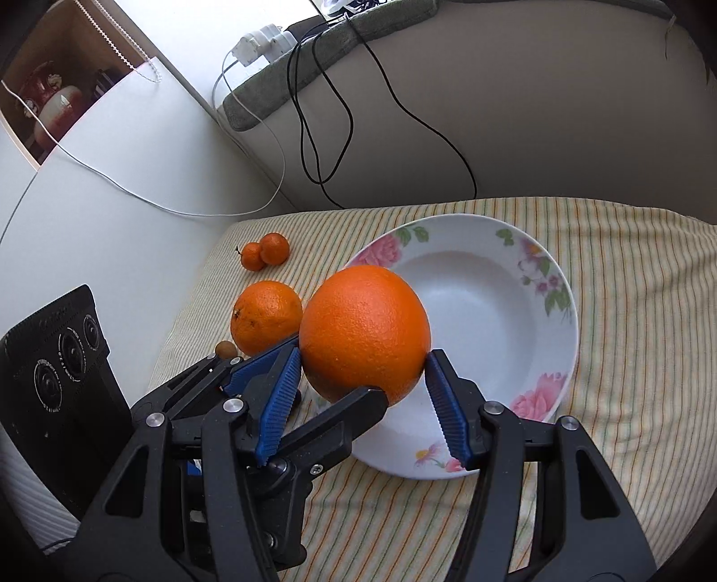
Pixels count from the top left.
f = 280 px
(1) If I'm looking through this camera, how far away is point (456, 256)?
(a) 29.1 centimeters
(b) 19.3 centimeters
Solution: (b)
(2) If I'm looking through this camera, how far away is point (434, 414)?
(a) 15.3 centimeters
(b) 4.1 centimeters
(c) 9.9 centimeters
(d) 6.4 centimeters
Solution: (a)
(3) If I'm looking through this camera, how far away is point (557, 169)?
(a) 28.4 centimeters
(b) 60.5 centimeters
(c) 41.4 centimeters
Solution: (a)
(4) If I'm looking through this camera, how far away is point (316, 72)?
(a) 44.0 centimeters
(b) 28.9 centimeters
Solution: (b)
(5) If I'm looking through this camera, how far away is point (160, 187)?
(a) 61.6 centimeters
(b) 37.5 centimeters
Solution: (b)
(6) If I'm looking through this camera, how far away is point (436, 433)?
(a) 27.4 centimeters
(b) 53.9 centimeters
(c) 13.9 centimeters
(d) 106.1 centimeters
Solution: (c)
